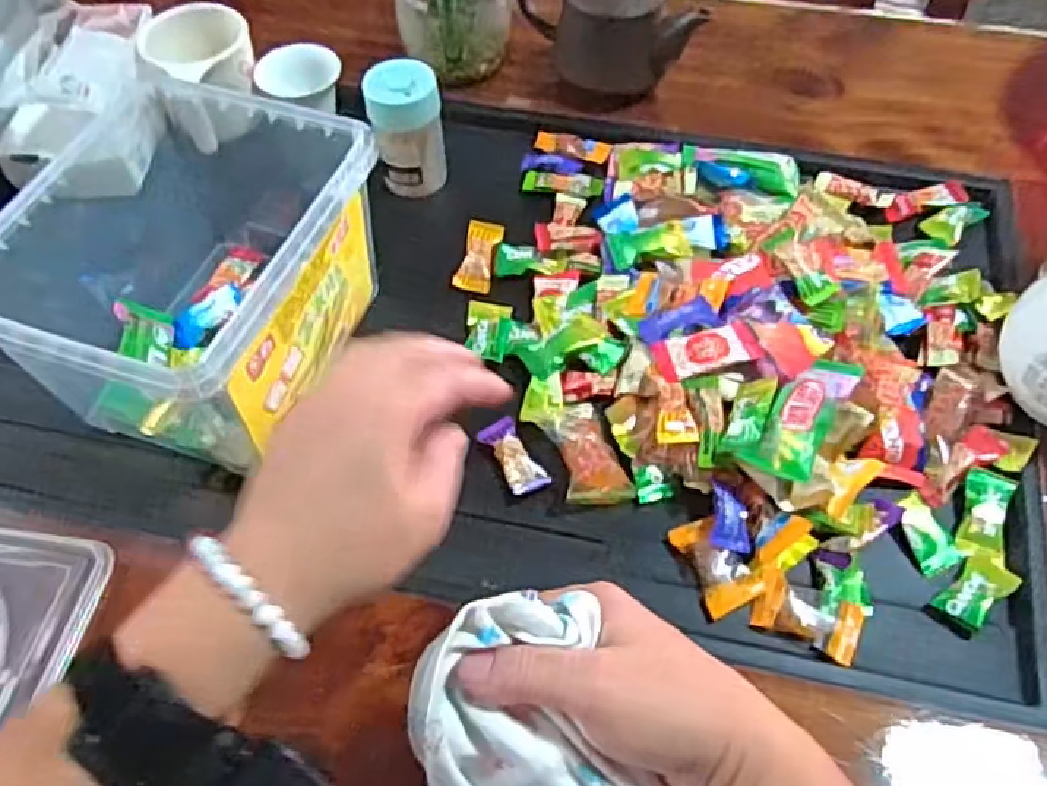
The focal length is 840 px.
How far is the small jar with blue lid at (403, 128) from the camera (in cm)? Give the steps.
Edges: (394, 58), (419, 197)
True size ≈ 9.9 cm
Size in the image = √((419 - 394)² + (197 - 58)²) = 141 px
Depth = focal length · true size / size in the image = 840 · 9.9 / 141 = 59.0 cm
